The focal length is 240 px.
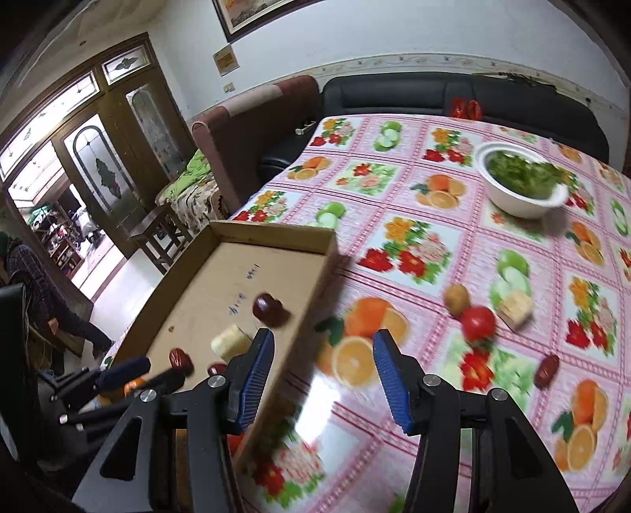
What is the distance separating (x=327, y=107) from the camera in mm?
1326

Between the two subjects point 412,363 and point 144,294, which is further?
point 144,294

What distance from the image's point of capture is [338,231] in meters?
0.308

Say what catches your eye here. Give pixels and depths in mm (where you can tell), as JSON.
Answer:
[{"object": "red tomato", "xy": [478, 322], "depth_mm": 161}, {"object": "tablecloth", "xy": [388, 454], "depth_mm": 138}, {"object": "brown date", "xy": [547, 370]}]

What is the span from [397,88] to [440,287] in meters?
1.374

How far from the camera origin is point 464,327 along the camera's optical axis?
171 millimetres

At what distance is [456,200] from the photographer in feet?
0.946

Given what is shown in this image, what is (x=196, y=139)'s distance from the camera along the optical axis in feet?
3.521

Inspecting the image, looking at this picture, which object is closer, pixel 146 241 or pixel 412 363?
pixel 412 363

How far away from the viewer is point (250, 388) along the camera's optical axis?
7.7 cm

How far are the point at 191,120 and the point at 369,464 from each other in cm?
356.0

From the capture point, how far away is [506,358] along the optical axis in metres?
0.154

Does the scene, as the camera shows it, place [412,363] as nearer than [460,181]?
Yes

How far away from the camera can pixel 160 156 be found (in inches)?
91.70

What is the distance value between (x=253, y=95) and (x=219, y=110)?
259 mm

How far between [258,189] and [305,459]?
1.468 m

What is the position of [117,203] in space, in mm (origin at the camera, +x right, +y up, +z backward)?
(-2419, 806, -2031)

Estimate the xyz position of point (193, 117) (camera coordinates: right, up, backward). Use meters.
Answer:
(-1.680, 2.021, -2.368)
